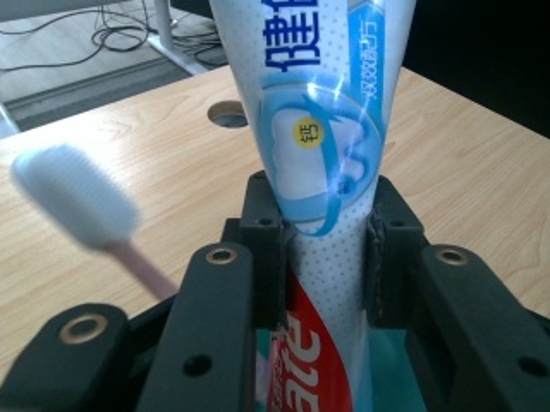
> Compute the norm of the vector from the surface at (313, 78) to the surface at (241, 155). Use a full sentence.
Between the surface at (313, 78) and the surface at (241, 155), the distance is 263 millimeters.
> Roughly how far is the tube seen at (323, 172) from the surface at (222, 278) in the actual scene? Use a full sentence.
The vector from the tube seen at (323, 172) to the surface at (222, 278) has a length of 30 millimeters.
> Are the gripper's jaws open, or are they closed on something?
Closed on something
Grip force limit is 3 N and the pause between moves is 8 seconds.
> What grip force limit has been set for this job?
The grip force limit is 3 N.
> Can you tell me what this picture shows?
A dark gripper is holding a toothpaste tube above a light wooden desk, with a blurry toothbrush to the left and some cables on the floor in the background.
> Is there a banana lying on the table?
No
